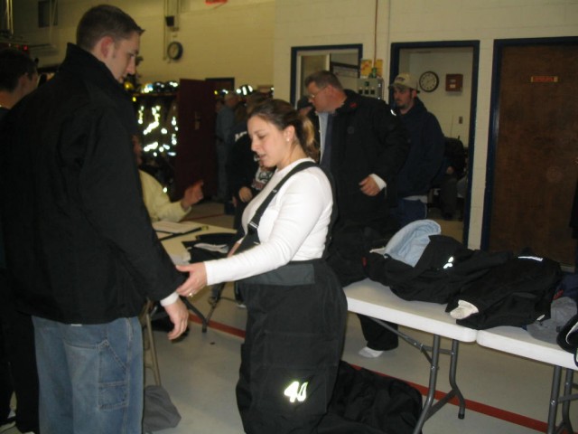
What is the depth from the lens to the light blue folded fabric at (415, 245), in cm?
255.5
